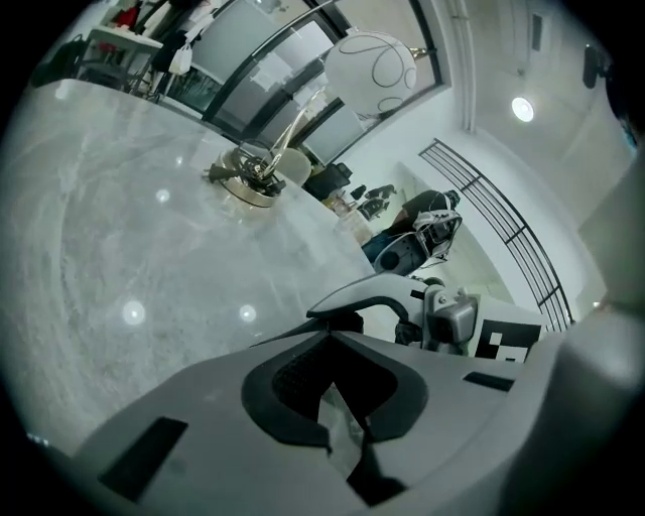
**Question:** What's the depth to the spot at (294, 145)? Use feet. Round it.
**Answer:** 8 feet.

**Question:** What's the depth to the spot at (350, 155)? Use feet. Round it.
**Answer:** 9 feet.

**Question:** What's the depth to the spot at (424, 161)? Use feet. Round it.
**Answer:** 10 feet.

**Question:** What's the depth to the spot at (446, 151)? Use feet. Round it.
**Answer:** 9 feet.

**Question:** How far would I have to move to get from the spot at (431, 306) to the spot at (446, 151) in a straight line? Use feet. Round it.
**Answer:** 15 feet.

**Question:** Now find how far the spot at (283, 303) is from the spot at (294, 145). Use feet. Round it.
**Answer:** 11 feet.

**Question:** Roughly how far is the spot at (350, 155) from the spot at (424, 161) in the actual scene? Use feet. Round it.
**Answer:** 6 feet.

